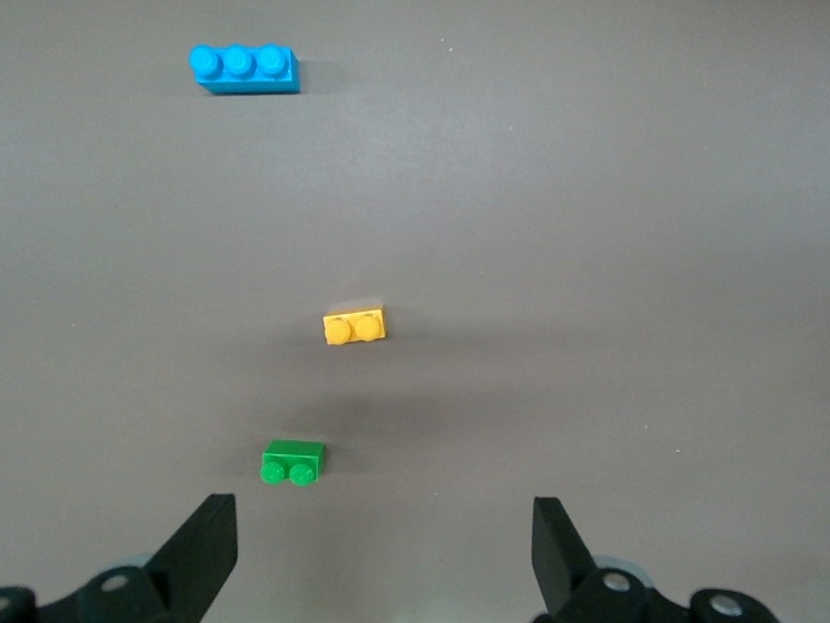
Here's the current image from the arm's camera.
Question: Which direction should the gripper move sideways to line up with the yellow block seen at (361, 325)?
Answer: left

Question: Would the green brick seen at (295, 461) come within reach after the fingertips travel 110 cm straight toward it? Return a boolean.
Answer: true

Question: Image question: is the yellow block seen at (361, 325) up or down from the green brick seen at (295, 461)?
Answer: up

